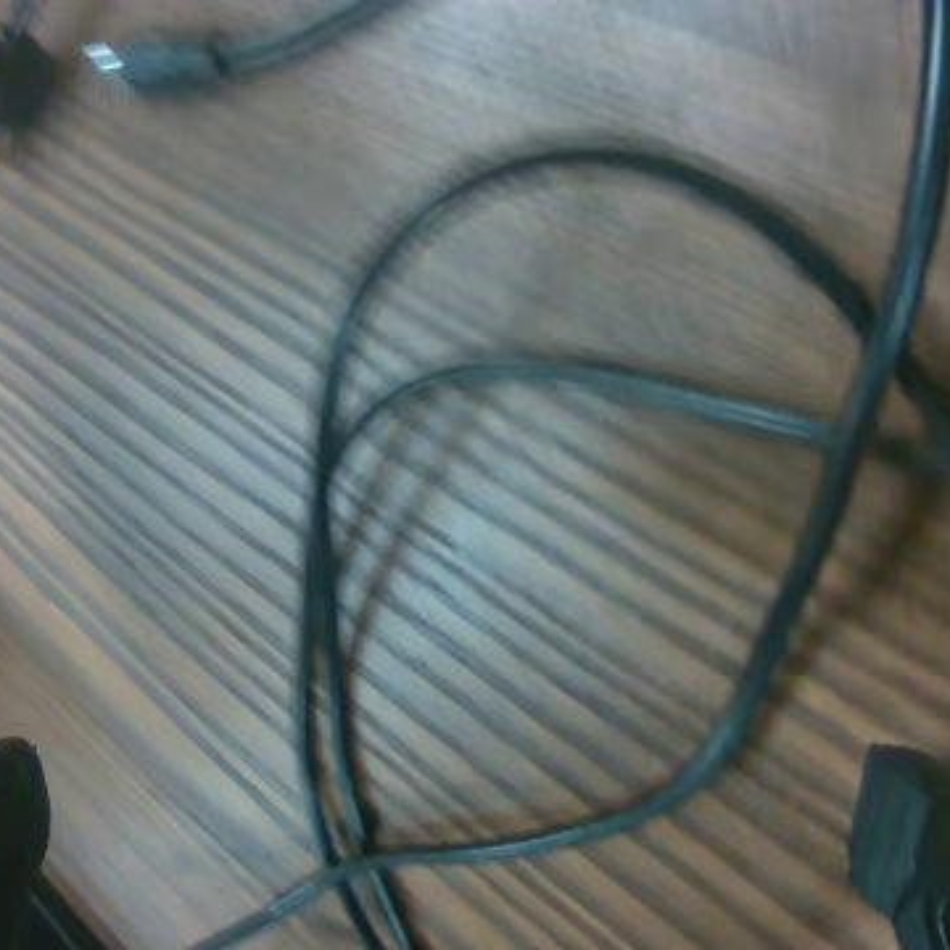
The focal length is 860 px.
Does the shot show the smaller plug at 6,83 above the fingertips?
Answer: yes
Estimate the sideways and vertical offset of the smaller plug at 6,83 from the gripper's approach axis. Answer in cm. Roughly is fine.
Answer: 9 left and 7 up
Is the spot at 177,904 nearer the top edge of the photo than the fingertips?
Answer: no
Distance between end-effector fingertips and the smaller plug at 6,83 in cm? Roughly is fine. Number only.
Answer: 16
